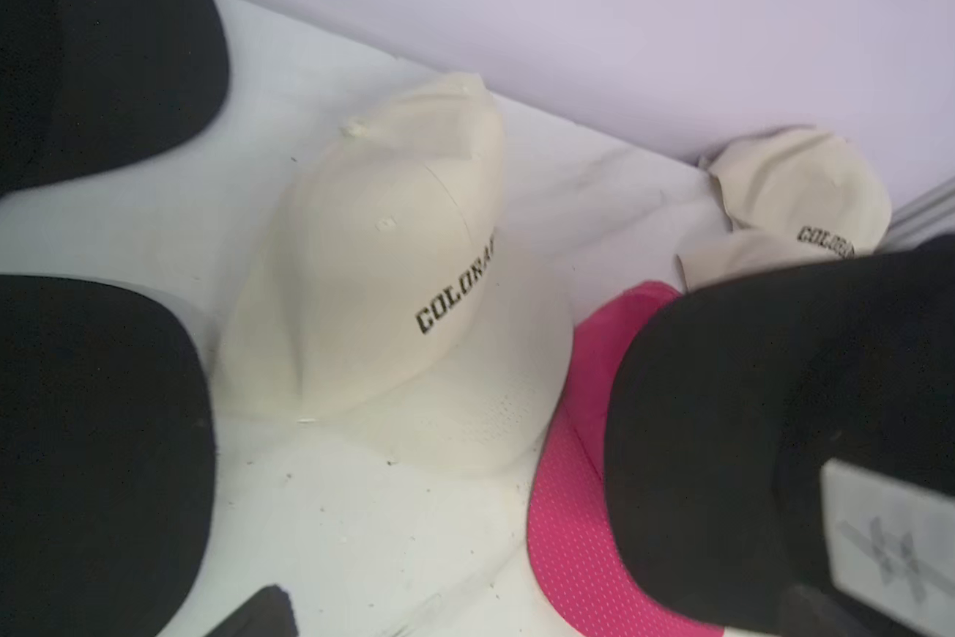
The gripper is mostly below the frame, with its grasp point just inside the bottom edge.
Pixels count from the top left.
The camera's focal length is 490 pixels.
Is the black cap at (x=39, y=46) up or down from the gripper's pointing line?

up

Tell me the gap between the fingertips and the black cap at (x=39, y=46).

~37.2 centimeters

